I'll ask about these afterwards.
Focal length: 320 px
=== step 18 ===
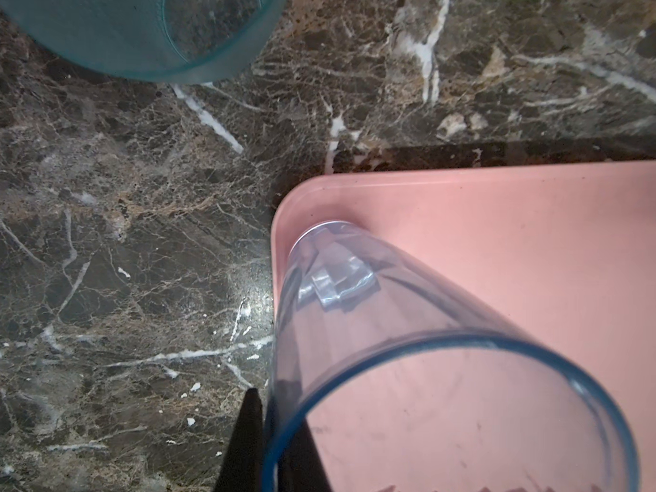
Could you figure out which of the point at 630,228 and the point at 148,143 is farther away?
The point at 630,228.
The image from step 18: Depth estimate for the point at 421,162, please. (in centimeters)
Approximately 20.5 cm.
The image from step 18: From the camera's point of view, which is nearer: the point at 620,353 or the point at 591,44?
The point at 591,44.
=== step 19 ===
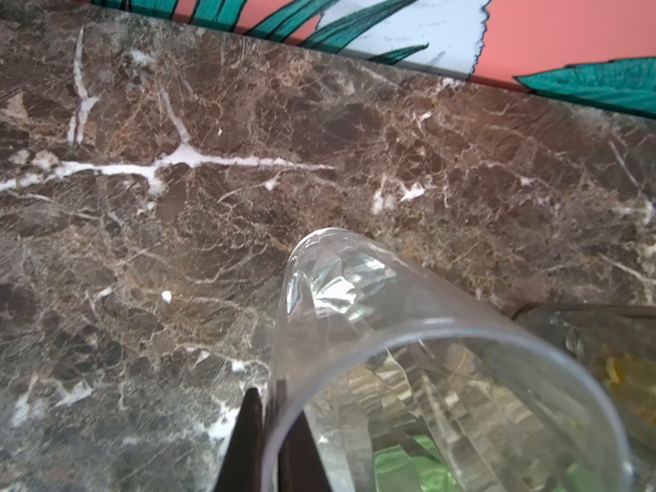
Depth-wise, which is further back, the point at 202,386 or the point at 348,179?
The point at 348,179.
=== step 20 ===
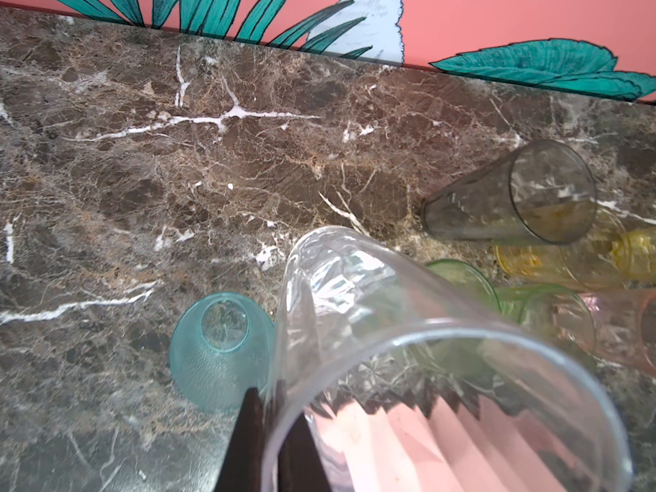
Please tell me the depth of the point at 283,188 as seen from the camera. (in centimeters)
Approximately 37.1 cm.
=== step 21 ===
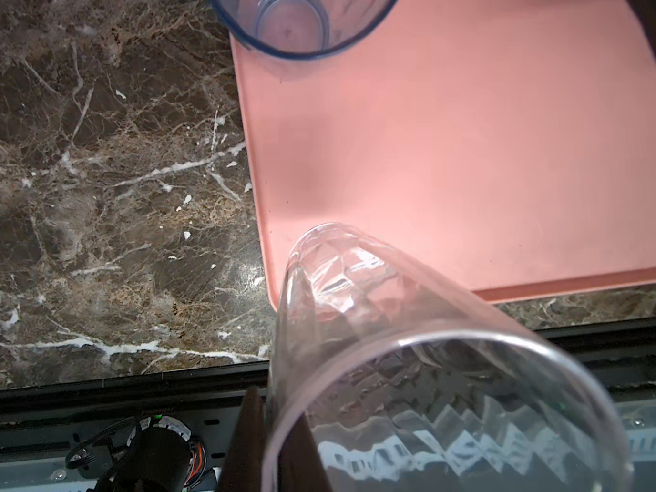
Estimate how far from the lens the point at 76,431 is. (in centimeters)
Approximately 30.3 cm.
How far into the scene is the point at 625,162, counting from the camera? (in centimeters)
Approximately 31.4 cm.
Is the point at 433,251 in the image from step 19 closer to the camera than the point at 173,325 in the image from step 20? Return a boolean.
True
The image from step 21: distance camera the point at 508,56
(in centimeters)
Approximately 27.2 cm.
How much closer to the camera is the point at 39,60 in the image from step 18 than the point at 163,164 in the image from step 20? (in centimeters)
18.5 cm.
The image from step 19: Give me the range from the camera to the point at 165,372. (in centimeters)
Approximately 18.8 cm.
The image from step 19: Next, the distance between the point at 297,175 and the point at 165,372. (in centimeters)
Approximately 14.5 cm.
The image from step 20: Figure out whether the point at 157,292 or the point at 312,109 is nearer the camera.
The point at 157,292.
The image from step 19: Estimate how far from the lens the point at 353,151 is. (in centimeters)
Approximately 23.2 cm.
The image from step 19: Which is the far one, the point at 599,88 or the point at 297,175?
The point at 599,88.
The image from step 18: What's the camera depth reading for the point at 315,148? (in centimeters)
Approximately 18.9 cm.
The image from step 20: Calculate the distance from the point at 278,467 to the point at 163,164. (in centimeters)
Approximately 33.2 cm.
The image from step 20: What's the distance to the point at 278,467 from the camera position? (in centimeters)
Approximately 7.9 cm.
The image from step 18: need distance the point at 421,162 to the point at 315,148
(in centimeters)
Approximately 6.5 cm.
